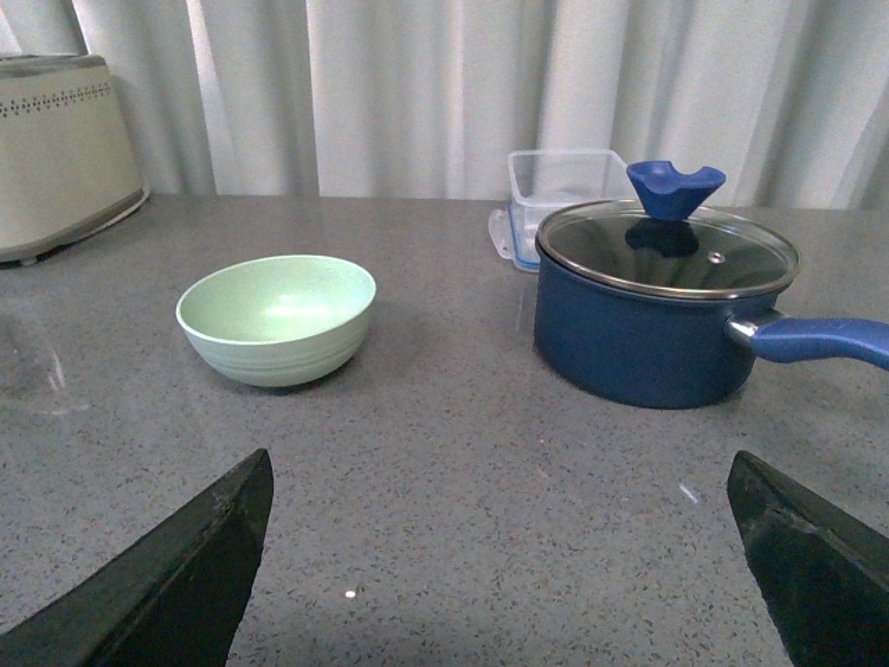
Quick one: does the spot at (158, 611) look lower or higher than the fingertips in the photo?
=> Lower.
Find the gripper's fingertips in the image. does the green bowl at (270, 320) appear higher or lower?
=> Higher.
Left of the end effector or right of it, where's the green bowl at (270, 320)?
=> Left.
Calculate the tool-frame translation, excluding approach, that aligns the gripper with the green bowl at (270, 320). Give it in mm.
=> Left: 147 millimeters and down: 134 millimeters.
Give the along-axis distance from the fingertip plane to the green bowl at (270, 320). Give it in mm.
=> 308 millimeters.
